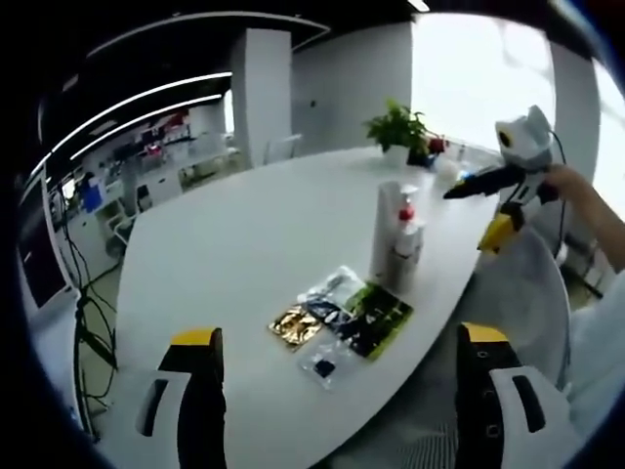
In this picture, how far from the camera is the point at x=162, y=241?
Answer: 0.482 m
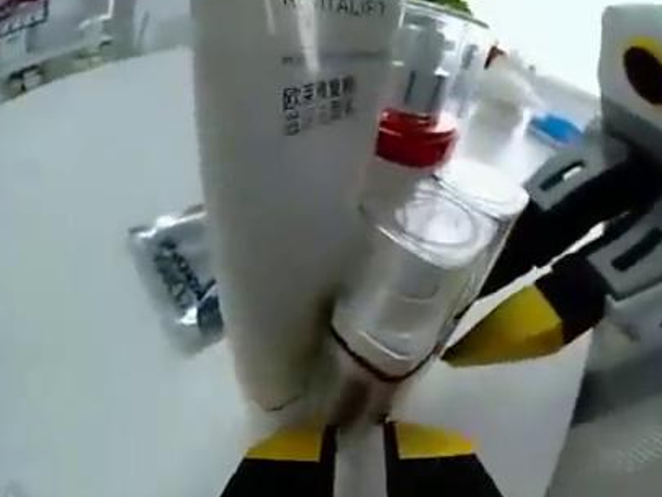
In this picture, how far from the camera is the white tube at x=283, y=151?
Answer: 0.061 m
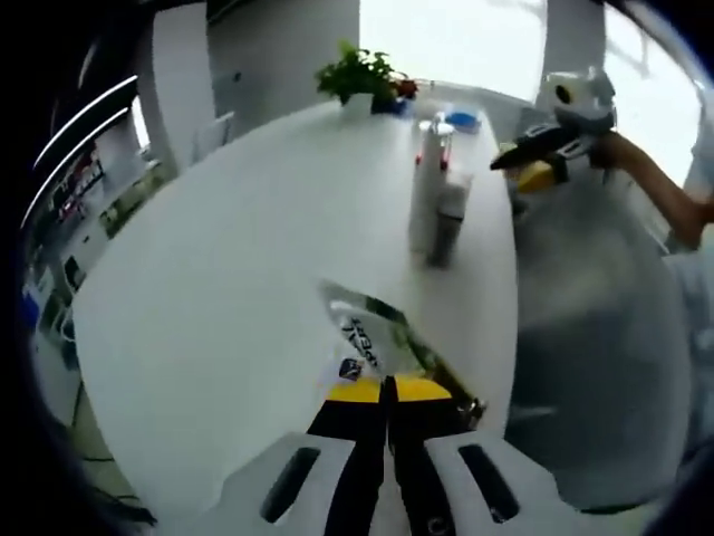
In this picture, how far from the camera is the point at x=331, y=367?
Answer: 0.220 m
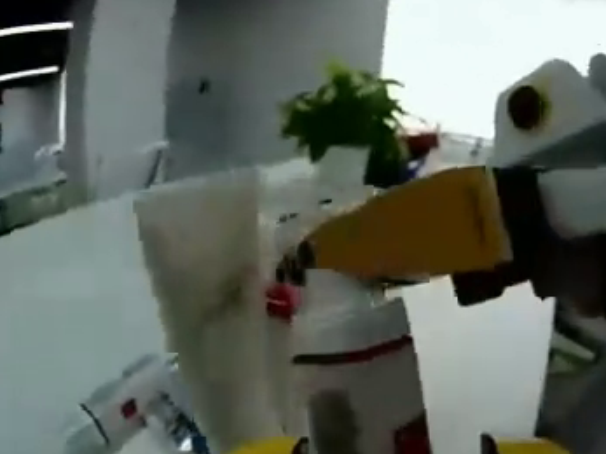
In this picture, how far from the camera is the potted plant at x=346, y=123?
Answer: 0.933 m
